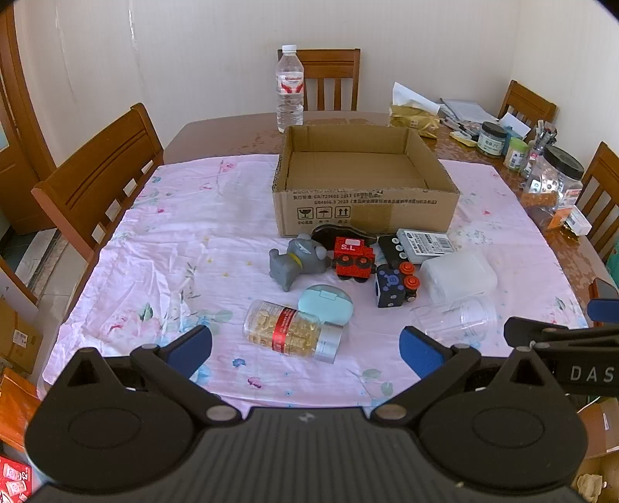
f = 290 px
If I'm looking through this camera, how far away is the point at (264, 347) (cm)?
28.9 centimetres, roughly.
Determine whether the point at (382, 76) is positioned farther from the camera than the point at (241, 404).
Yes.
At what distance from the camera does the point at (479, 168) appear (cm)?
The point at (479, 168) sits about 54.3 centimetres away.
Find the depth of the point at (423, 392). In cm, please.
Depth: 6.6 centimetres.
